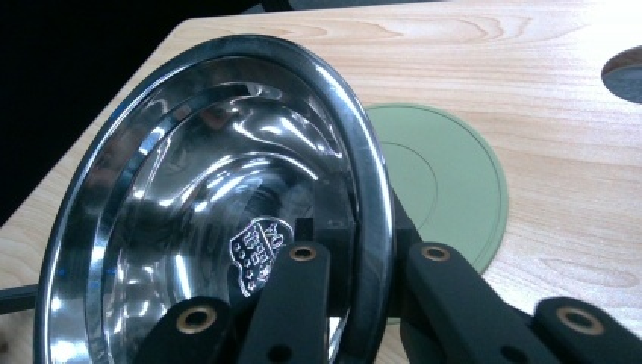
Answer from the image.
In this picture, how far from the camera is the green round mat at x=447, y=190?
(A) 113 mm
(B) 64 mm
(C) 201 mm
(D) 36 mm
C

Which one is farther, camera-wise: the point at x=480, y=269 or the steel bowl at x=220, y=190?
(A) the point at x=480, y=269
(B) the steel bowl at x=220, y=190
A

Quick one: depth of the point at x=74, y=299?
(A) 122 mm
(B) 68 mm
(C) 21 mm
(D) 38 mm
A

depth from camera for the point at x=349, y=43
(A) 164 mm
(B) 320 mm
B

Assess if the point at x=438, y=222 is at a larger distance from the camera than the point at x=56, y=140.
(A) Yes
(B) No
B

